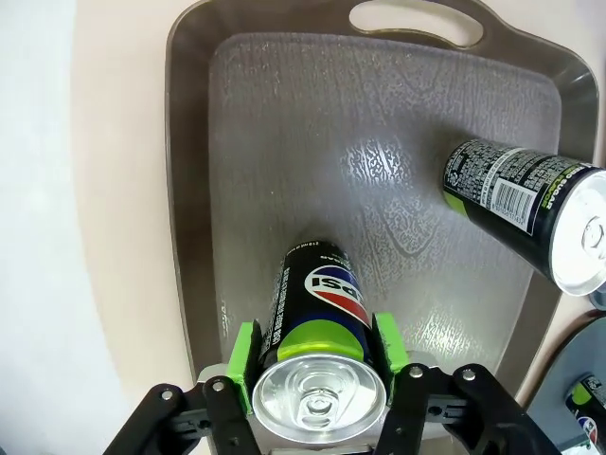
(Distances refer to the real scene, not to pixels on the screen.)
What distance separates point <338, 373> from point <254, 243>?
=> approx. 0.135 meters
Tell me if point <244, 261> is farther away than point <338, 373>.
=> yep
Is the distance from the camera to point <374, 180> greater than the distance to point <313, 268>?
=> yep
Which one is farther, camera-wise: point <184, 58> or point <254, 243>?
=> point <254, 243>
